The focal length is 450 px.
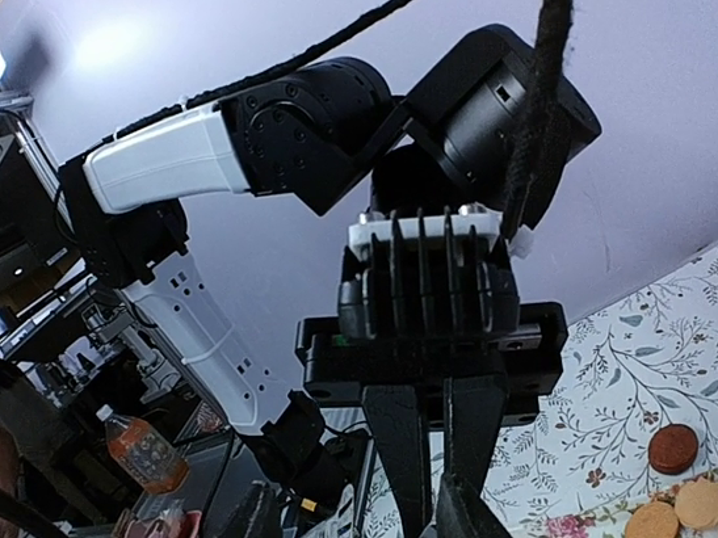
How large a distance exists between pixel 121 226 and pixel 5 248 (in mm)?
4993

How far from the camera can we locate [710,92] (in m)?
0.43

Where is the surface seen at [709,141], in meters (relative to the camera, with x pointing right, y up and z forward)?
(0.468, 0.170, 0.453)

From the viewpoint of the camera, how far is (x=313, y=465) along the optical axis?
18.35 inches

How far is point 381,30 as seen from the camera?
481mm

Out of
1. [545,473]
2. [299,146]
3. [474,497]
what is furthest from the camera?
[545,473]

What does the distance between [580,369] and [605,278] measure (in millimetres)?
184

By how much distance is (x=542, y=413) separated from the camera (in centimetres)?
42.6

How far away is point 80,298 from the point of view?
0.81m

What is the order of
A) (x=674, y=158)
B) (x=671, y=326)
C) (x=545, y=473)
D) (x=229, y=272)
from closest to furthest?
(x=545, y=473)
(x=671, y=326)
(x=674, y=158)
(x=229, y=272)

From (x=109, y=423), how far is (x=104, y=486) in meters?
2.54

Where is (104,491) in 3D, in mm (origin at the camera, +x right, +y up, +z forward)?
(-1744, -1528, 2466)

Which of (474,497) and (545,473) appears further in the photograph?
(545,473)

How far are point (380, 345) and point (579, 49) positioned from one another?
0.49 m

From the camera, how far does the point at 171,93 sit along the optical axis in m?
0.56

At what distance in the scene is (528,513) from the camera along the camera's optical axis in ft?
1.09

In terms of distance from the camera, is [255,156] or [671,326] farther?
[671,326]

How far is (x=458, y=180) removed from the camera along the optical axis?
0.18 metres

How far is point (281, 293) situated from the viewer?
0.66 m

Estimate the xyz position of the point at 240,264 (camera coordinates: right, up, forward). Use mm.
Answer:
(-176, 7, 651)

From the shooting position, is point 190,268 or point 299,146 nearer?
point 299,146

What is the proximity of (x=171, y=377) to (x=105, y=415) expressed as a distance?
618 millimetres

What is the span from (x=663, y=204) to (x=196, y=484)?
0.87 m
